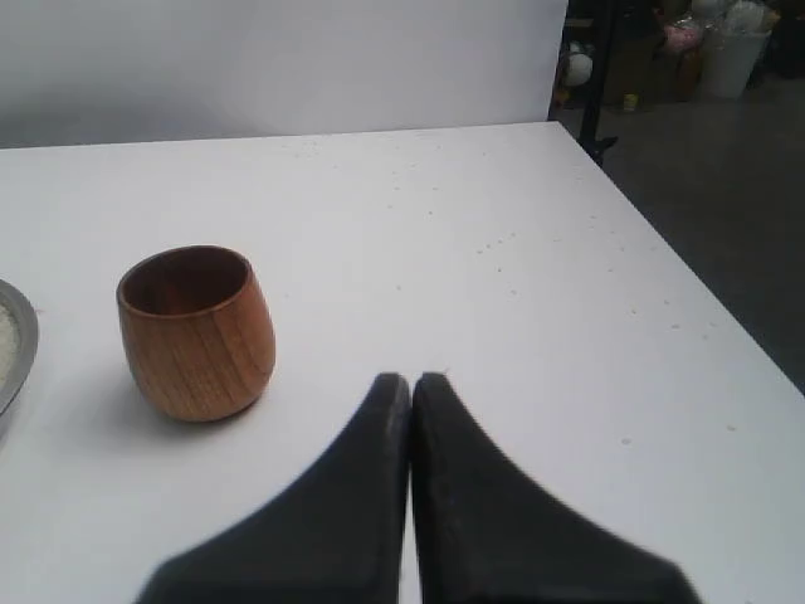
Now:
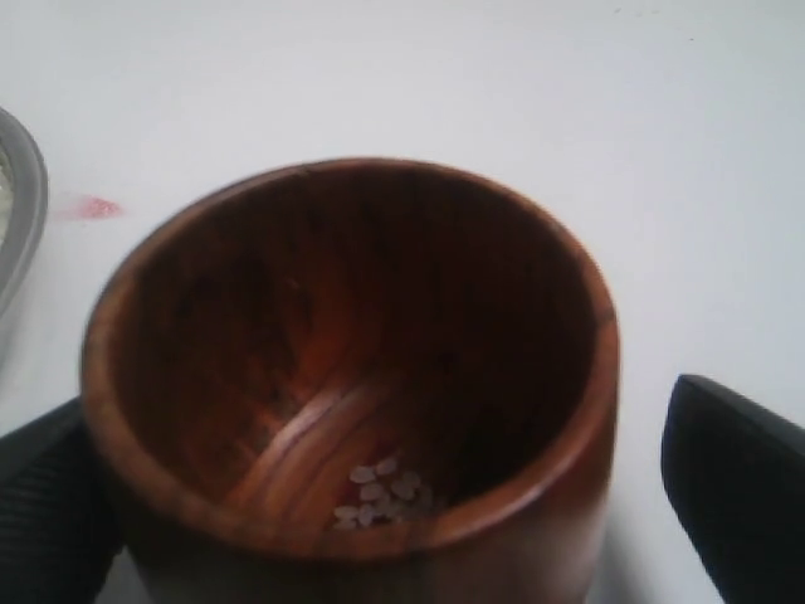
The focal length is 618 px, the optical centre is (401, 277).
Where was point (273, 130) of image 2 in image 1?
[107, 255]
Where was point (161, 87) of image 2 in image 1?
[26, 247]
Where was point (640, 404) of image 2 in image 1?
[306, 323]
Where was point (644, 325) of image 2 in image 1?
[307, 297]
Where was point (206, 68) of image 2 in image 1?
[50, 231]
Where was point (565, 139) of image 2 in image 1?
[268, 228]
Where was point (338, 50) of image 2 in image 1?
[131, 205]
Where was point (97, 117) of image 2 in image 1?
out of view
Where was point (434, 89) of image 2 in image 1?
[195, 216]
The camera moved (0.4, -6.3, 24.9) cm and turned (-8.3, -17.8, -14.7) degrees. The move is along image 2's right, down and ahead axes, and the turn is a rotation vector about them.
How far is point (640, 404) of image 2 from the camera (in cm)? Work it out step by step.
Match in image 1: (306, 323)
Lens distortion: small
Without the rotation = (306, 323) rotated by (8.3, 17.8, 14.7) degrees = (501, 233)
Disparity in y = 233 − 404 = -171 px
Pixels from centre = 233 − 277 = -44 px
Depth = (focal length × move down − pixels from centre × move ahead) / disparity = (618 × (-6.3) − (-44) × 24.9) / (-171) = (-3893.4 − (-1095.6)) / (-171) = -2797.8 / (-171) = 16.4 cm
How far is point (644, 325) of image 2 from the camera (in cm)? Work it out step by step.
Match in image 1: (307, 297)
Lens distortion: small
Without the rotation = (307, 297) rotated by (8.3, 17.8, 14.7) degrees = (508, 207)
Disparity in x = 508 − 644 = -136 px
Pixels from centre = 508 − 401 = 107 px
Depth = (focal length × move right − pixels from centre × move ahead) / disparity = (618 × 0.4 − 107 × 24.9) / (-136) = (247.2 − 2664.3) / (-136) = -2417.1 / (-136) = 17.8 cm
